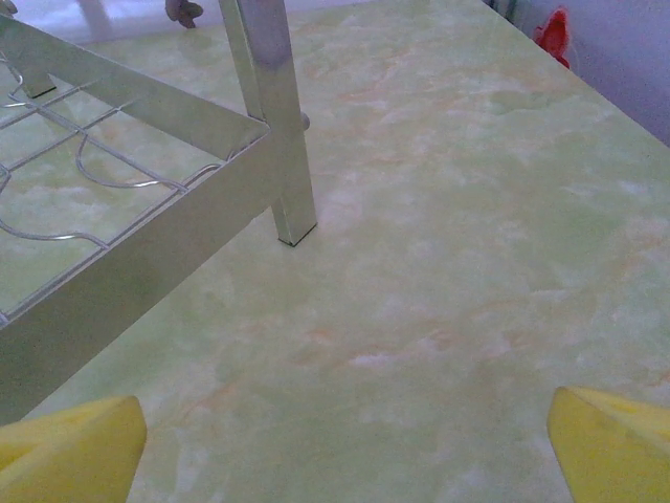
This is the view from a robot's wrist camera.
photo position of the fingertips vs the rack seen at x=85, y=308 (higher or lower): lower
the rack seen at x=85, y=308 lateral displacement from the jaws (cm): left 7.1
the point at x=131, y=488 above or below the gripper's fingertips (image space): below
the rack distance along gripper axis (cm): 2.5
